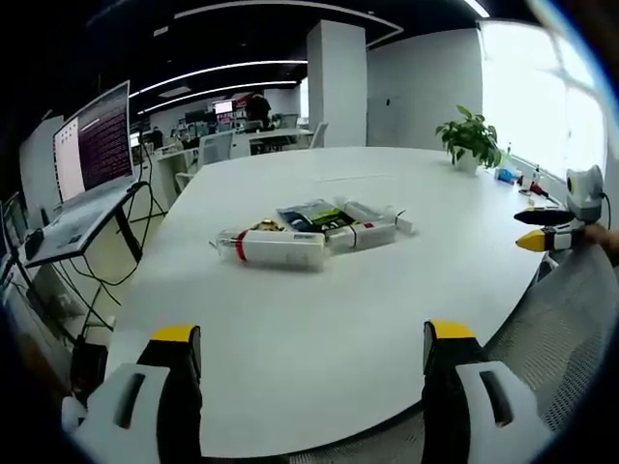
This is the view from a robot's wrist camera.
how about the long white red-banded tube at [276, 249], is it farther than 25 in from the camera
No
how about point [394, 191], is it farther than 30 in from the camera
No
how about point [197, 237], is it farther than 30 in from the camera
No
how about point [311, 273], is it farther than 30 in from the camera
No
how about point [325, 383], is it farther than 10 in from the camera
No
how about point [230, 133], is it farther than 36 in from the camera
Yes
